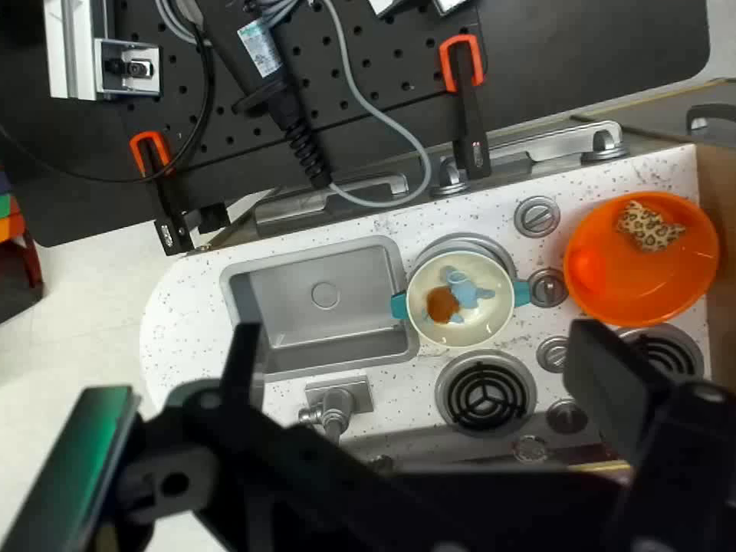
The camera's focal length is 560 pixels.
The scene depth at the surface at (405, 419) is 82.6 cm.
The cream pot at (484, 322) and the surface at (728, 51) sit about 95.2 cm from each other.
Relative to the camera, the surface at (728, 51) is deeper than the surface at (245, 280) by 42.3 cm.
